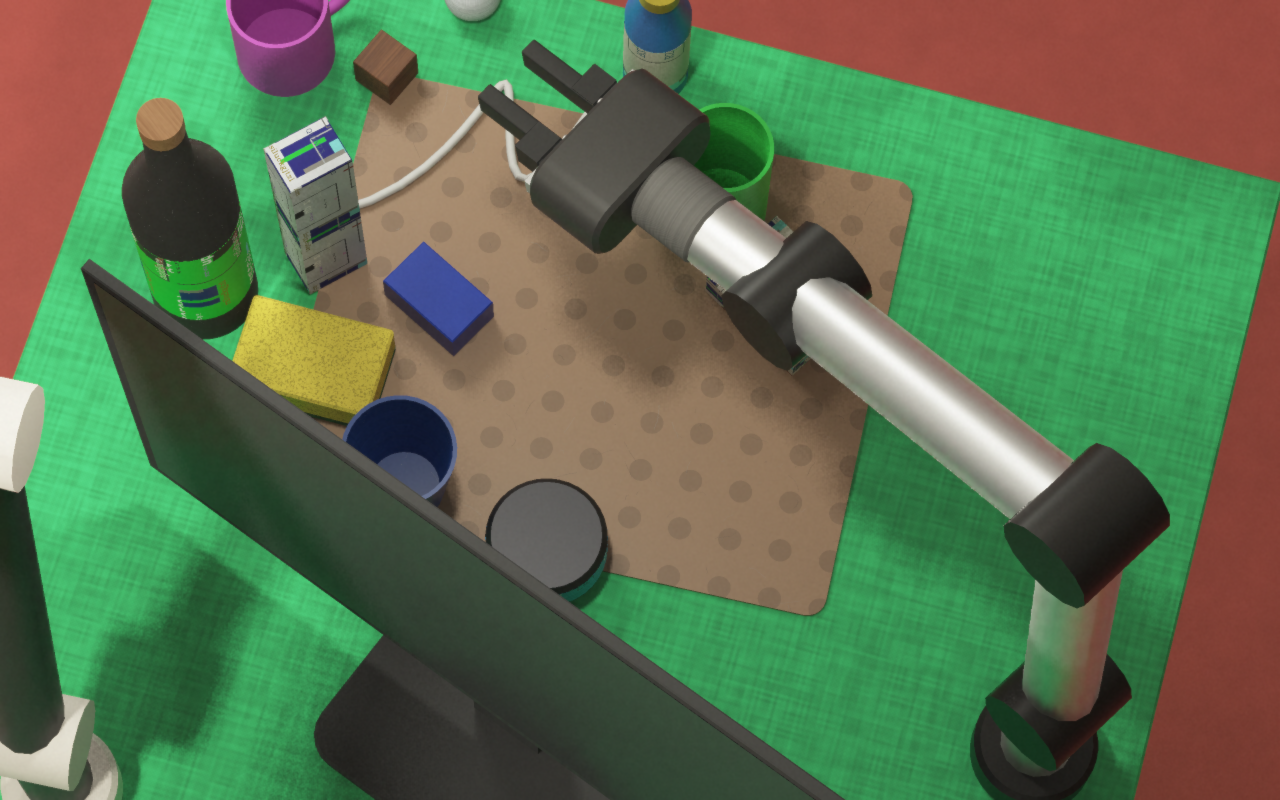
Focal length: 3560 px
[request] Work out how far the cup at pixel (407, 442) is from the can at pixel (551, 534).
[A] 0.06m [B] 0.58m [C] 0.27m [D] 0.13m
[reply] D
[request] Please report the distance between the lens and the sponge at pixel (315, 358).
[A] 4.92m [B] 2.51m [C] 1.28m
[reply] B
[request] Between the sponge at pixel (315, 358) and the monitor at pixel (439, 602), how far is it?
[A] 0.36m [B] 0.65m
[reply] A
[request] Work out how far the cup at pixel (407, 442) is from the camera's viewpoint.
[A] 2.50m [B] 4.08m [C] 6.67m
[reply] A
[request] Can you estimate how far point (635, 263) is from point (1251, 237)?
[A] 0.45m [B] 0.74m
[reply] A
